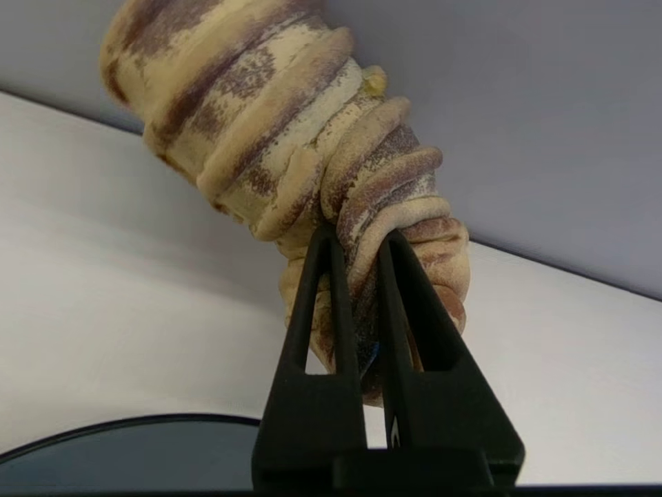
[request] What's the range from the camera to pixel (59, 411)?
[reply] roughly 14.3 centimetres
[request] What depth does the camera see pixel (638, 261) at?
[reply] roughly 23.2 centimetres
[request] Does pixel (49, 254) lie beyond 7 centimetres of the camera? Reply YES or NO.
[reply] YES
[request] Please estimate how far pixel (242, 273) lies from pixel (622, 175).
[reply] roughly 16.1 centimetres
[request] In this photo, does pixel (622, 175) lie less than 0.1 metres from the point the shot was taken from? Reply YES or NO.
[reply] NO
